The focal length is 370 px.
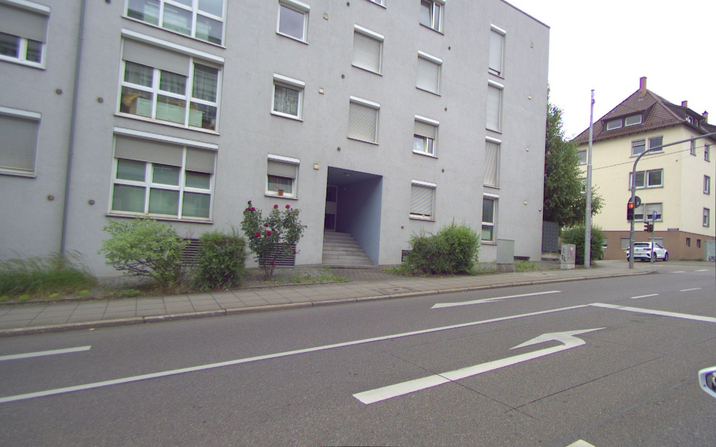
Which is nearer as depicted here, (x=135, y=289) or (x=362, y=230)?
(x=135, y=289)

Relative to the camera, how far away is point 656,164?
1274 inches

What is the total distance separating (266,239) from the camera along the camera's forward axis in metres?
10.8

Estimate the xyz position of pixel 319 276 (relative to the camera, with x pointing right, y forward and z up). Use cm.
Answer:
(-126, 1118, -146)

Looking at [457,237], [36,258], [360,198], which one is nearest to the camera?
[36,258]

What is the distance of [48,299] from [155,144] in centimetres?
518

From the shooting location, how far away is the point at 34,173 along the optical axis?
31.0 feet

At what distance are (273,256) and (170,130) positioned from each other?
4.79m

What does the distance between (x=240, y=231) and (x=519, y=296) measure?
8.44m

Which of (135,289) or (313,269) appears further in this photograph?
(313,269)

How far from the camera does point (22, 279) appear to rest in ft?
25.9

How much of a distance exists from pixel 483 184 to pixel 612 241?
2495 cm

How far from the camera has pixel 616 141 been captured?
116ft

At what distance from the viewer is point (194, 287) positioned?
9.08 meters

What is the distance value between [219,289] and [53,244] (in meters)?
4.82

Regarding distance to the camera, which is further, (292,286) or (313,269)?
(313,269)

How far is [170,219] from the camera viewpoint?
436 inches

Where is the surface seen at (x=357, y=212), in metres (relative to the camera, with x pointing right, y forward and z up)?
(-0.12, 16.41, 0.60)

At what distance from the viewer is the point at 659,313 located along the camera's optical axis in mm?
6918

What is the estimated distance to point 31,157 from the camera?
9.54m

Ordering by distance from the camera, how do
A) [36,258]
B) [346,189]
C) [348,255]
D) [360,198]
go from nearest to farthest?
[36,258] < [348,255] < [360,198] < [346,189]

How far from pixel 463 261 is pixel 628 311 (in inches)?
268

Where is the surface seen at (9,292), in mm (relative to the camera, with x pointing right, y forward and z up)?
(-7399, 7745, -1338)
